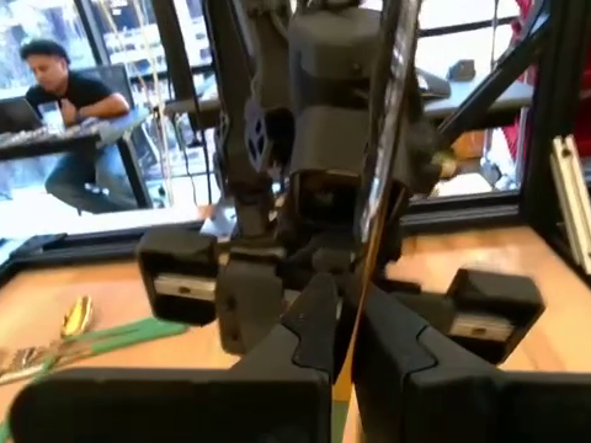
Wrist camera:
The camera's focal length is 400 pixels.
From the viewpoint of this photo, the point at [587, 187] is 0.525 m away.
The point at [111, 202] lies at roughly 2.560 m from the camera.
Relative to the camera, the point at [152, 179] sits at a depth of 2.510 m.
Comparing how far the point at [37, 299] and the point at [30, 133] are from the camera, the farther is the point at [30, 133].
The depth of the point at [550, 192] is 0.472 m.
